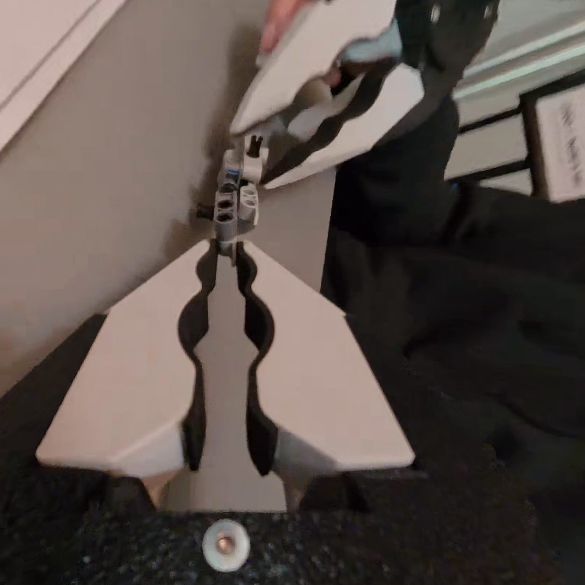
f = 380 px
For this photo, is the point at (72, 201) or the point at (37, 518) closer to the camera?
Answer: point at (37, 518)
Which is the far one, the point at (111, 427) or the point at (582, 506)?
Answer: point at (582, 506)
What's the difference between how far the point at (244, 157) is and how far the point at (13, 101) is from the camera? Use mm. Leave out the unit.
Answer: 59
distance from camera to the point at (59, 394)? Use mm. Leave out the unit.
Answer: 69
